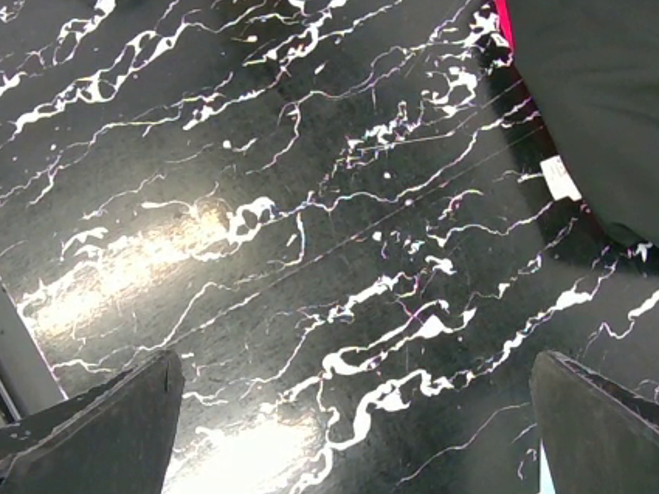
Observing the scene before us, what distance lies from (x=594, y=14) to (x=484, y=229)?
17.7 cm

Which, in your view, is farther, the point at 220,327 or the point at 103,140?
the point at 103,140

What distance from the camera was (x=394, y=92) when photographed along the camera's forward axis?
48.9 centimetres

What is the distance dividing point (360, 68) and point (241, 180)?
13.1 cm

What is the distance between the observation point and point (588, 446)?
0.11 metres

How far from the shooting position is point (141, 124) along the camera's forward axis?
1.594 ft

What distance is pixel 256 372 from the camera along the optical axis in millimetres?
444

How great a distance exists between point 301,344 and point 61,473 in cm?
36.2

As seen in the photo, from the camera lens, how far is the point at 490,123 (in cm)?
48.2

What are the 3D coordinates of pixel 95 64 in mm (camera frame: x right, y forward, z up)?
(-184, 497, 144)

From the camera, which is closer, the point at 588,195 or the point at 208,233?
the point at 588,195

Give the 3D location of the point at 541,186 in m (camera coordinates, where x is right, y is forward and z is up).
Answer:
(0.167, 0.471, 0.047)

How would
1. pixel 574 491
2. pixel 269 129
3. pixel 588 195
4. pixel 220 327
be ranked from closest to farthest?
1. pixel 574 491
2. pixel 588 195
3. pixel 220 327
4. pixel 269 129

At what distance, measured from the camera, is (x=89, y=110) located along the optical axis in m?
0.49

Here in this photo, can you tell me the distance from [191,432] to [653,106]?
1.329ft

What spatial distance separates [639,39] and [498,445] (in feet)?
1.03

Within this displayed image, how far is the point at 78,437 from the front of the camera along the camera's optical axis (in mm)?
95

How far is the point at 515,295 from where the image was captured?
1.487 ft

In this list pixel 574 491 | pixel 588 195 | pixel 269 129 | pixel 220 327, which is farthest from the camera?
pixel 269 129

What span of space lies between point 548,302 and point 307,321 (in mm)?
183

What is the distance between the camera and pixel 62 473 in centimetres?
9.0

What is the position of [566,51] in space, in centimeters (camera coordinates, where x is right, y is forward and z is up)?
(17.3, 44.2, 14.2)

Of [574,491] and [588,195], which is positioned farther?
[588,195]
